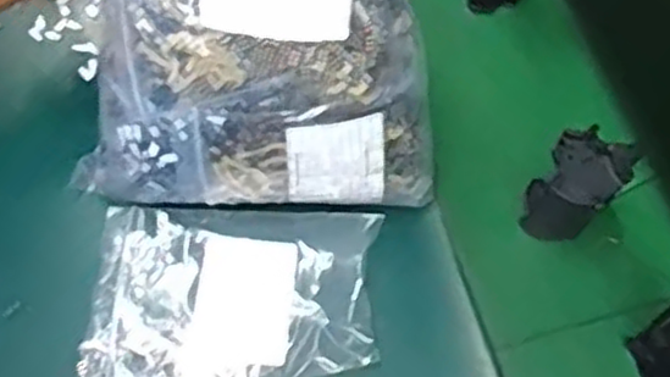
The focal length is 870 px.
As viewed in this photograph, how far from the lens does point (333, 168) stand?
1.449 feet

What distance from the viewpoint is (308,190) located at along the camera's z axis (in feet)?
1.474

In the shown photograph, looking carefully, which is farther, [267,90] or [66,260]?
[66,260]

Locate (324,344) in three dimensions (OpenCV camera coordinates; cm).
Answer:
(-0.6, 7.9, 44.0)

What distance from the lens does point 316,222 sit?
0.471m

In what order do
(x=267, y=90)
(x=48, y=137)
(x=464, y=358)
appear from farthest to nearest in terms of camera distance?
(x=48, y=137) → (x=464, y=358) → (x=267, y=90)

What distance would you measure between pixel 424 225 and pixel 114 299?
0.170 m

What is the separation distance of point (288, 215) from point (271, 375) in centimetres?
8.5

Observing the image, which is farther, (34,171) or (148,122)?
(34,171)

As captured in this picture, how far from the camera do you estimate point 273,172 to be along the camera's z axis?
43.8 centimetres

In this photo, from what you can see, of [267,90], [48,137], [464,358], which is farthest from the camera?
[48,137]

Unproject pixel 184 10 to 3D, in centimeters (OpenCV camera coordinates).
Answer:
(-6.8, -8.1, 39.7)

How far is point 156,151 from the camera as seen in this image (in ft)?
1.429

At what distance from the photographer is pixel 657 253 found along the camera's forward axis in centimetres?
49.8

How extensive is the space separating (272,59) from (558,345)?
215 millimetres

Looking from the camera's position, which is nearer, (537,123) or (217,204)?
(217,204)

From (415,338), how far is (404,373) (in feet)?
0.063

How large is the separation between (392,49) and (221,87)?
0.086 metres

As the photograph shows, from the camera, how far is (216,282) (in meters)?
0.466

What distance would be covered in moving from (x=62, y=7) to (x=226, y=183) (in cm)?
18.3

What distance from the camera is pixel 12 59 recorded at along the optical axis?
0.532 m

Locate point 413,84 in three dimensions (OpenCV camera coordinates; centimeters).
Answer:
(4.0, -5.3, 44.0)

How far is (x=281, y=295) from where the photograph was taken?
0.458 meters
